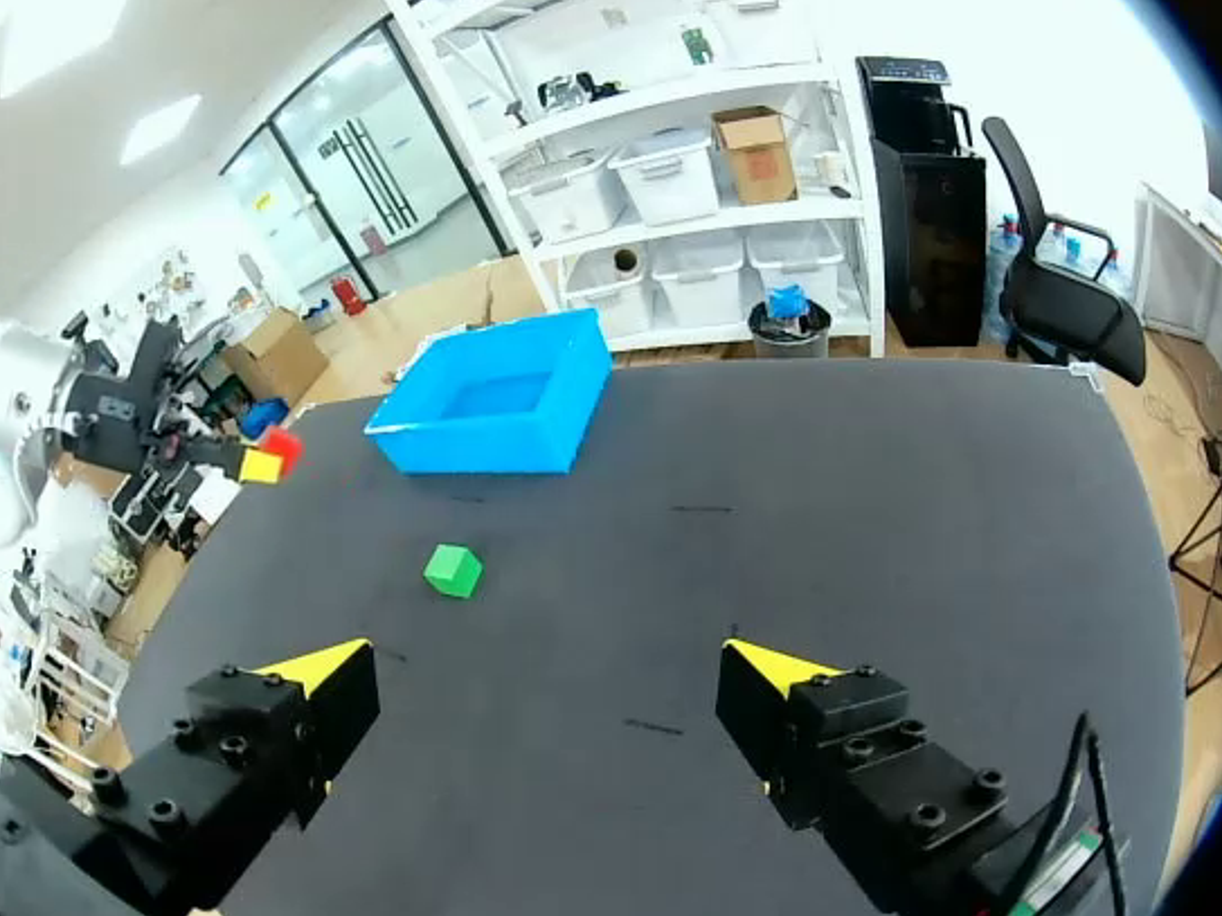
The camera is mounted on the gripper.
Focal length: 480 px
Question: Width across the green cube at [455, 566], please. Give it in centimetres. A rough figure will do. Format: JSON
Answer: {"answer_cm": 4}

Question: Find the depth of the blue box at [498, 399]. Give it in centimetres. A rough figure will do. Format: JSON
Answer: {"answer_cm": 54}

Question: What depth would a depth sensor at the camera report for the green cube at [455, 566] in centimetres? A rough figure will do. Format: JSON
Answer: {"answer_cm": 35}

